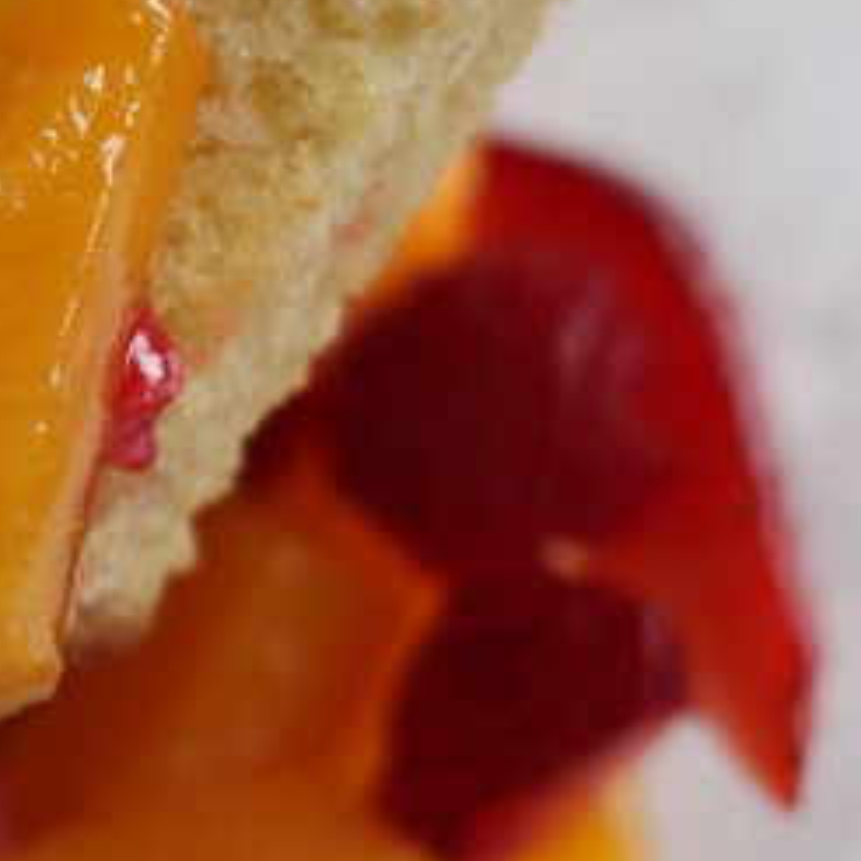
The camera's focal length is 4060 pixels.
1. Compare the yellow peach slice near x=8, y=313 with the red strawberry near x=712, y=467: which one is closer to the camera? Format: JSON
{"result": "yellow peach slice"}
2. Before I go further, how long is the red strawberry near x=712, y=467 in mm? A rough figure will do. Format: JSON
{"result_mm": 42}
